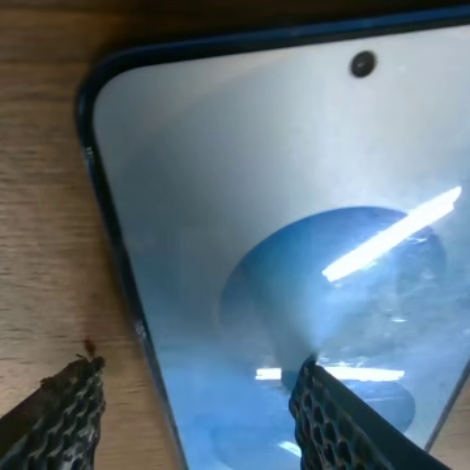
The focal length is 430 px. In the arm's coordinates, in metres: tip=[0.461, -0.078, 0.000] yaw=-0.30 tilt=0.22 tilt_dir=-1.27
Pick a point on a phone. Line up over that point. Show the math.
Phone: pixel (333, 162)
Spot straight below the gripper: (201, 385)
Offset right in the picture ≈ 0.020 m
Offset up in the picture ≈ 0.055 m
Picture right, in the arm's axes = (cos(yaw), sin(yaw)) = (cos(-0.30), sin(-0.30)) = (0.955, -0.296)
Picture up, in the arm's axes = (-sin(yaw), cos(yaw)) = (0.296, 0.955)
Move = offset right * picture right + offset up * picture up = 0.020 * (0.955, -0.296) + 0.055 * (0.296, 0.955) = (0.035, 0.047) m
New position = tip + move = (0.461, -0.078) + (0.035, 0.047) = (0.496, -0.031) m
Distance to move = sqrt(0.035^2 + 0.047^2) = 0.059 m
Lined up before the move (within 0.02 m)? 0.059 >= 0.02, so no
